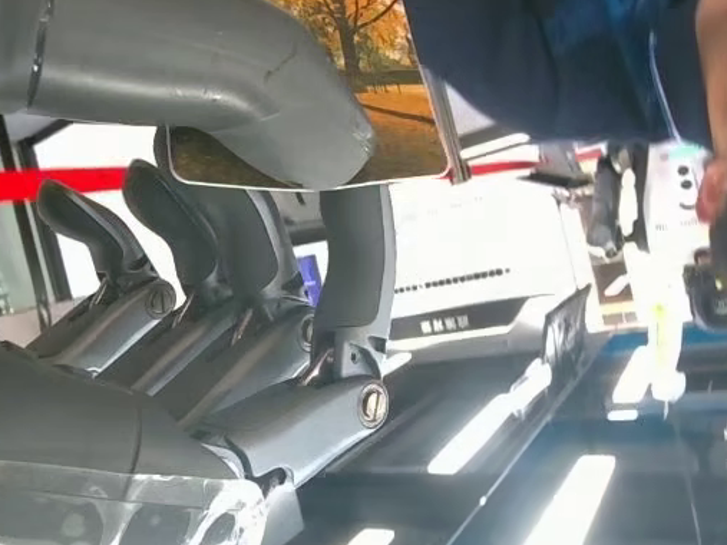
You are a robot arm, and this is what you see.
Prompt: Report the depth value at point column 532, row 46. [centimeters]
Response: About 56.4 cm

Prompt: What is the Euclidean distance between point column 544, row 86 and point column 634, row 131 in centimeters?
Response: About 9.9 cm

Prompt: In this picture, how far from the camera is point column 676, row 46 in centimeters?
Response: About 56.1 cm

Prompt: Please report the distance between the lens and point column 544, row 86. [centimeters]
Response: About 57.1 cm

Prompt: Taking 130 cm as the threshold, is point column 491, row 60 beyond it from the camera? Yes or no?
Response: No

Prompt: What depth would a depth sensor at the camera report for point column 634, row 131 in centimeters?
Response: About 59.2 cm

